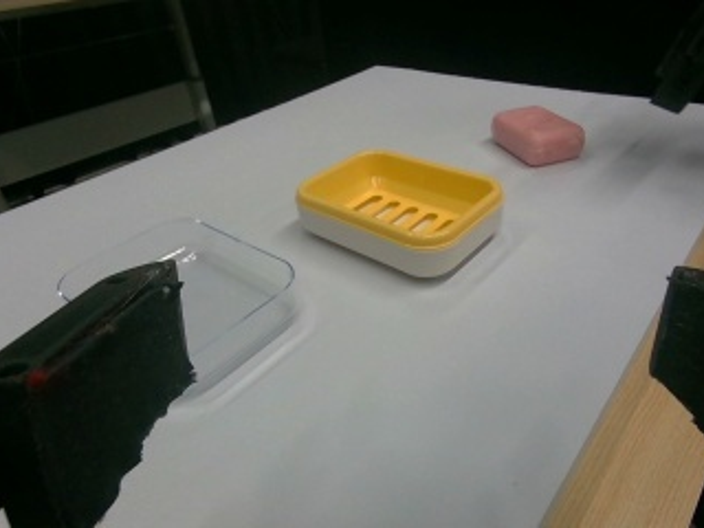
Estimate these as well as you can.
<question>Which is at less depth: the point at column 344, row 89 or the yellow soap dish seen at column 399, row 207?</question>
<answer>The yellow soap dish seen at column 399, row 207.</answer>
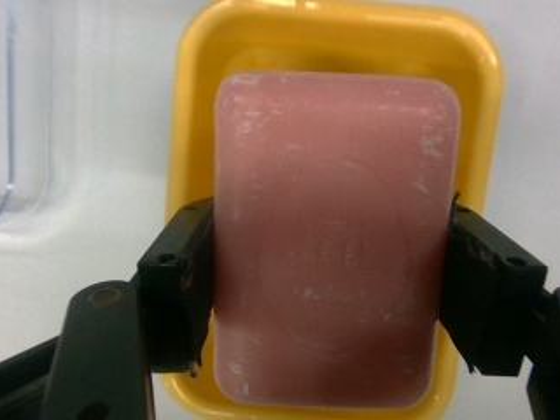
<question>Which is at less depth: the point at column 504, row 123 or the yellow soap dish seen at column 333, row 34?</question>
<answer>The yellow soap dish seen at column 333, row 34.</answer>
